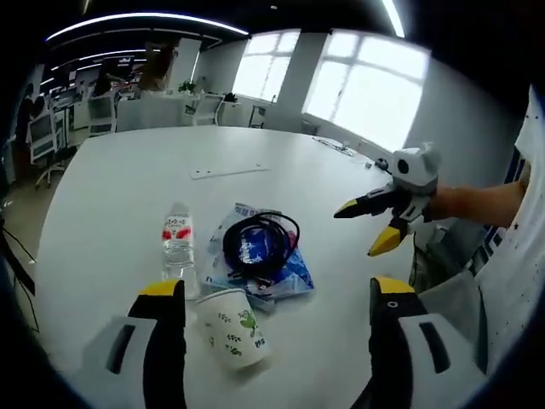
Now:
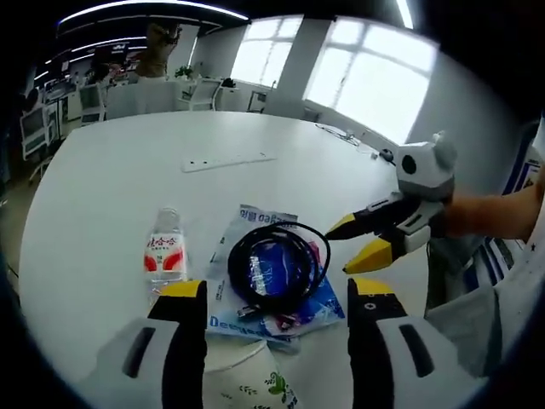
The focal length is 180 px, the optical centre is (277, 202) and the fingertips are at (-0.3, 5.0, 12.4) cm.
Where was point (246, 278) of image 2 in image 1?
[236, 252]
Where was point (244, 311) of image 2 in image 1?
[232, 274]
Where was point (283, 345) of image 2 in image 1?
[260, 302]
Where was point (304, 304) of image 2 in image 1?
[278, 272]
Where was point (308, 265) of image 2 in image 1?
[284, 244]
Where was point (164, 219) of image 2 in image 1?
[178, 207]
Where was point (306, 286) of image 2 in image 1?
[280, 258]
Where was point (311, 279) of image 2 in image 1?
[285, 254]
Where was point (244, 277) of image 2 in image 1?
[235, 251]
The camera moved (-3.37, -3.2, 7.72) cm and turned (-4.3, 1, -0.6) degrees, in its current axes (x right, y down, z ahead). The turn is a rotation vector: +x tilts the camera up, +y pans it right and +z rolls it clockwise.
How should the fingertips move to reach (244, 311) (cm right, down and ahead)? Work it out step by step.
Match in image 1: (232, 274)
Lens distortion: too large to triangulate
Depth: about 16.1 cm
Right of the camera: about -3.4 cm
Down from the camera: about 11.4 cm
From the fingertips = (right, down, depth) - fingertips = (-3.4, 11.4, 16.1) - (-0.3, 5.0, 12.4) = (-3.1, 6.4, 3.7) cm
Between the fingers? no
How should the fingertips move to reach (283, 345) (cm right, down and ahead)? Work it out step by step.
Match in image 1: (260, 302)
Lens distortion: too large to triangulate
Depth: about 14.3 cm
Right of the camera: about 0.6 cm
Down from the camera: about 14.8 cm
From the fingertips = (right, down, depth) - fingertips = (0.6, 14.8, 14.3) - (-0.3, 5.0, 12.4) = (0.9, 9.8, 1.9) cm
Between the fingers? no
